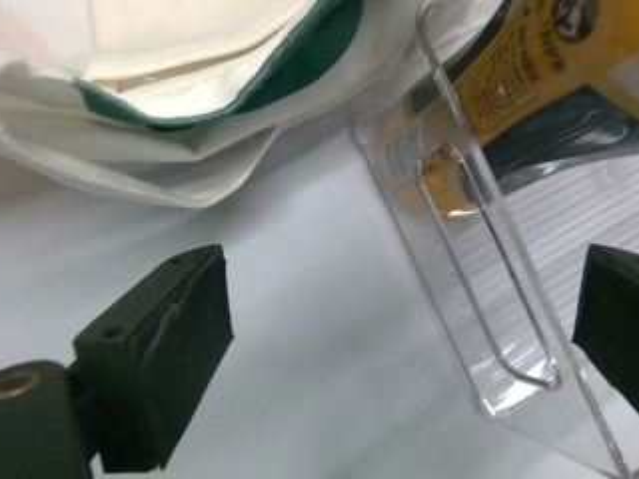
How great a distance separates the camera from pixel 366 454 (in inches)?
6.93

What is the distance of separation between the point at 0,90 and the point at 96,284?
89 mm

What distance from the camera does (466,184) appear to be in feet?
0.41

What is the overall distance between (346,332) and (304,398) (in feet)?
0.10

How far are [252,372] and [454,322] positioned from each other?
0.09 m

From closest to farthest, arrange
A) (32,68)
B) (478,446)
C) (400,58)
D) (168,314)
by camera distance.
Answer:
(168,314) → (32,68) → (400,58) → (478,446)

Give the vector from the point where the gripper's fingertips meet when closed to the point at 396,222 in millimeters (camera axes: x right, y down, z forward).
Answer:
(14, -15, 76)

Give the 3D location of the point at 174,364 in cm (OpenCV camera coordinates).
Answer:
(-2.4, 2.1, 7.6)

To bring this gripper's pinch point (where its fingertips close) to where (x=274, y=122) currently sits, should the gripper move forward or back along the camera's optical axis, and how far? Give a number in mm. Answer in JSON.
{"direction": "forward", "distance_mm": 34}

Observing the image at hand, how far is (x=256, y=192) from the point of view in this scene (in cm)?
17.8

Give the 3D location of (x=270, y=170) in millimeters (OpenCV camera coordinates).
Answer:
(-19, -28, 180)

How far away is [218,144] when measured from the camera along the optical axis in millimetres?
137

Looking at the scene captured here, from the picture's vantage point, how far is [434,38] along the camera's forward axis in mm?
197

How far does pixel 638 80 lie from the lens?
0.07m

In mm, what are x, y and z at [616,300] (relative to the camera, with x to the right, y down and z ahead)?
(58, 12, 79)

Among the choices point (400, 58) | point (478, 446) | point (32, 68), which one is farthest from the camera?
point (478, 446)

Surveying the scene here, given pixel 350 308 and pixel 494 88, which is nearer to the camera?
pixel 494 88

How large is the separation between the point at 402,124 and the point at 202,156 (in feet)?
0.24

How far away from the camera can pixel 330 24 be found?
0.474 feet

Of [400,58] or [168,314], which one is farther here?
[400,58]

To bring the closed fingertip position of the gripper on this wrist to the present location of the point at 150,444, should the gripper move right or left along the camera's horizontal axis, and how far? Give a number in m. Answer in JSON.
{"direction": "left", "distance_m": 0.046}

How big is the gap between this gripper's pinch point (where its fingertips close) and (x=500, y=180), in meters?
0.05

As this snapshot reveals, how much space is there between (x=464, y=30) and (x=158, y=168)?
15.5 centimetres

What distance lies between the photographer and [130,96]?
5.38 inches

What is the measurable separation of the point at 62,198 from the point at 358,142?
115 mm

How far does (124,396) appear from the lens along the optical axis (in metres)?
0.07

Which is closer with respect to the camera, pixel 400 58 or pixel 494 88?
pixel 494 88
